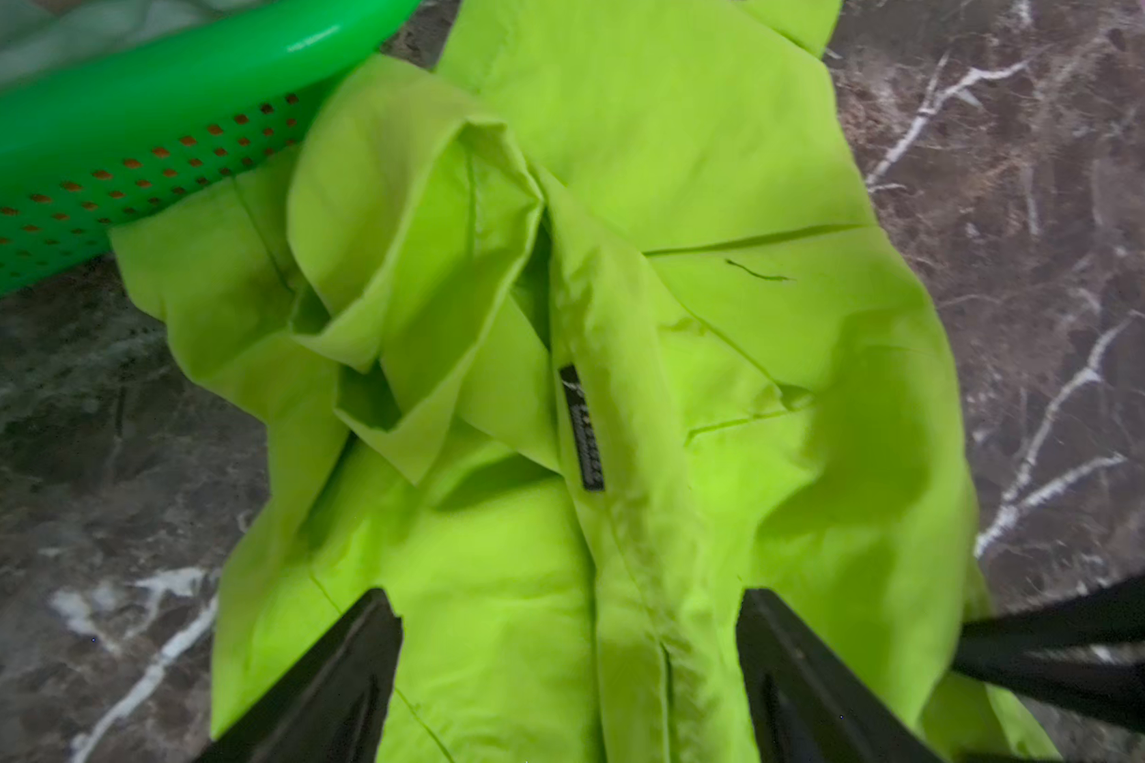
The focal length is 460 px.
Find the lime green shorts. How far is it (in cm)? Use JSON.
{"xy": [709, 156], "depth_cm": 17.5}
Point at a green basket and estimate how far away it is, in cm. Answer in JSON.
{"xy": [106, 129], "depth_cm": 9.0}
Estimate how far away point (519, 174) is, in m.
0.142
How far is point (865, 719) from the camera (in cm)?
6.4
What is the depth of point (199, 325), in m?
0.153
